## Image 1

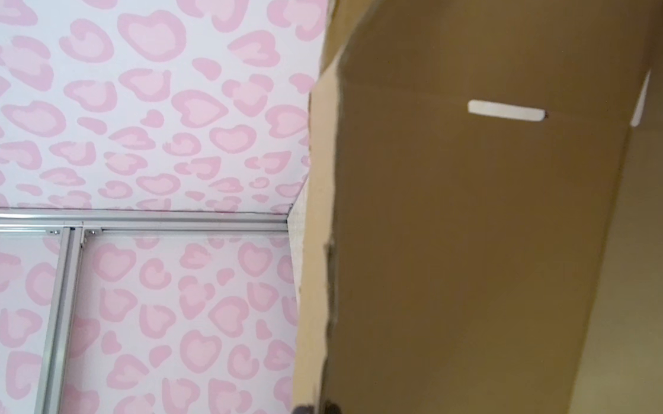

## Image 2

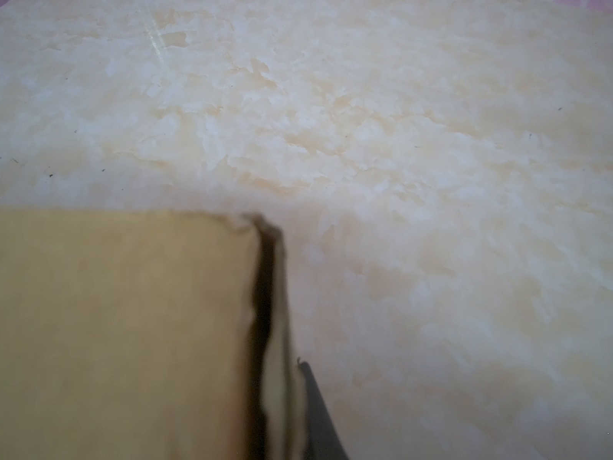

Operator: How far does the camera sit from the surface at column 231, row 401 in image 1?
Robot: 27.3 inches.
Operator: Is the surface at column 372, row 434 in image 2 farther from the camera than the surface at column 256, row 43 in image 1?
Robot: No.
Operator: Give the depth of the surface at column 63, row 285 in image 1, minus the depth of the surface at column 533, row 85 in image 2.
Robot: 14.7 inches.
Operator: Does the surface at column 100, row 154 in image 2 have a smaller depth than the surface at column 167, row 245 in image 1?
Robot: Yes.
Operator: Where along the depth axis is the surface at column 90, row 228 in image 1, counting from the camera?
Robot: 27.8 inches.
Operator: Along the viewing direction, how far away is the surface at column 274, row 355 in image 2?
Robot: 6.5 inches.
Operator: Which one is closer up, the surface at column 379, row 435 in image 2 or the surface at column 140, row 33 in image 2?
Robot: The surface at column 379, row 435 in image 2.
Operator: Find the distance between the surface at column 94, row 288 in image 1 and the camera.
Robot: 27.2 inches.
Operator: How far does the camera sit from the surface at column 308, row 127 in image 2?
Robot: 9.6 inches.
